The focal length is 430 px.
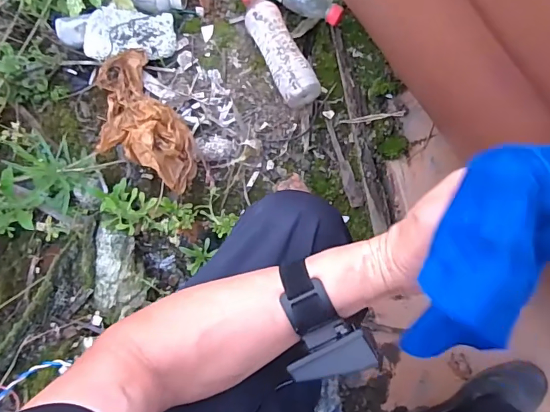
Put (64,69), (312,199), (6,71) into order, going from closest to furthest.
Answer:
(312,199), (6,71), (64,69)

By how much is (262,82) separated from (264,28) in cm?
9.6

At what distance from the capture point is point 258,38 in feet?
2.501

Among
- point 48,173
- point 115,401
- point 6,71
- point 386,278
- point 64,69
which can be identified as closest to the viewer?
point 115,401

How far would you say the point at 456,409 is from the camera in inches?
26.02

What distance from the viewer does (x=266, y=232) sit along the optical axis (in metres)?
0.437

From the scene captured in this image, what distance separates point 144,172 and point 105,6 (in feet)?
0.949

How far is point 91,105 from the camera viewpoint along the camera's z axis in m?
0.781

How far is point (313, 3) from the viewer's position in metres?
0.779

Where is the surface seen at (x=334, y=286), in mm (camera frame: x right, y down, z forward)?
(44, 60, 323)

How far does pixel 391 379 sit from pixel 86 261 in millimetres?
559

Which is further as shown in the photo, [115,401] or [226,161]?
[226,161]

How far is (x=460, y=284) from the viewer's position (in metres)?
0.266

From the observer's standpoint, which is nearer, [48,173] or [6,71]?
[48,173]

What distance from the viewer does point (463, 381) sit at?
0.756 m

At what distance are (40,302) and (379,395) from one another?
0.583 meters

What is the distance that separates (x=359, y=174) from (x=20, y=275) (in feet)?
2.010

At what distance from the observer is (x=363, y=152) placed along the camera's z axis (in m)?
0.773

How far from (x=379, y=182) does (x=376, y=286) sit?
47.1 centimetres

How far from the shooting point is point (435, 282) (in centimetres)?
27.3

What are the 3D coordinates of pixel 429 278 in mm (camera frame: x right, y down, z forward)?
(97, 46, 275)

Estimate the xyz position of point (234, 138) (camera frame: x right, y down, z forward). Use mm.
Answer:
(-73, -118, 766)

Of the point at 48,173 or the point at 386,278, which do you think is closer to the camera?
the point at 386,278
